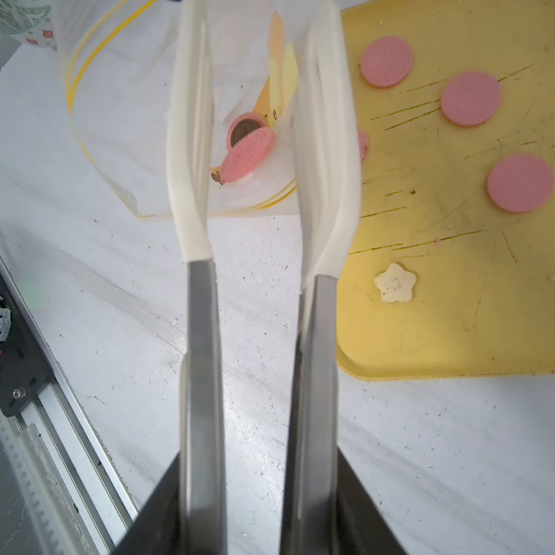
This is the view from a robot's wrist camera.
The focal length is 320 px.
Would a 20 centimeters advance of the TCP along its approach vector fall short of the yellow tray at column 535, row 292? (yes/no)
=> No.
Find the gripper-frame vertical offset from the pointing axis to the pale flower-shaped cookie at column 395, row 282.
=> It's 2.6 centimeters down in the gripper's frame.
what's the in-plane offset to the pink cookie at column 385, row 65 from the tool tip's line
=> 10.8 centimeters right and 12.3 centimeters up, roughly.
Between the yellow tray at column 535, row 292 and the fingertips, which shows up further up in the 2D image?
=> In the 2D image, the yellow tray at column 535, row 292 appears further up.
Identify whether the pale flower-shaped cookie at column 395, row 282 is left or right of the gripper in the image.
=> Right, as far as I can tell.
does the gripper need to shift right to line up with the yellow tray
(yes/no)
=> Yes.
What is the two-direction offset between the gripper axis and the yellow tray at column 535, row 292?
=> It's 20.4 centimeters right and 2.3 centimeters down.
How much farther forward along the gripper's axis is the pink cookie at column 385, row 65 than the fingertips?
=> 26.3 centimeters forward.
